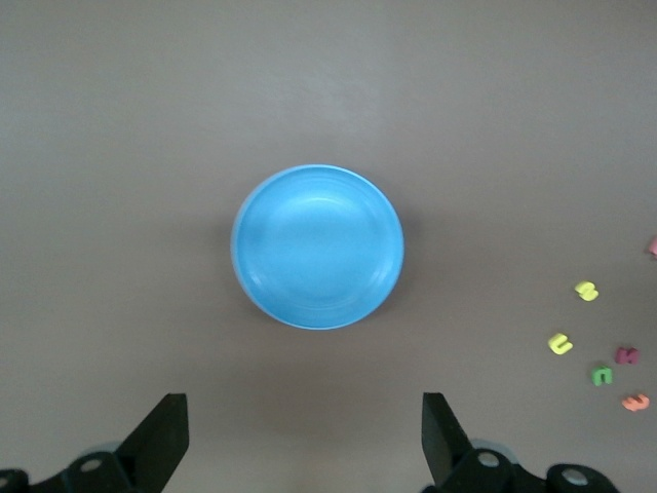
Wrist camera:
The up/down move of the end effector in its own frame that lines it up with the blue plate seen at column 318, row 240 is 4.6 cm up.
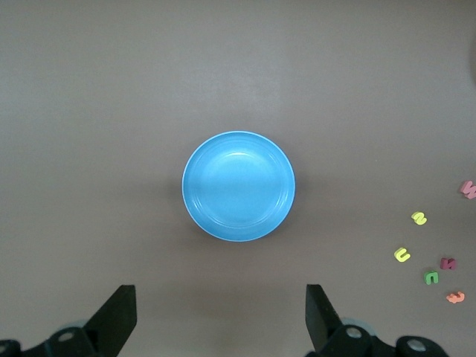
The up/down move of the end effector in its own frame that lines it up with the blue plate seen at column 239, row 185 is 2.4 cm up.
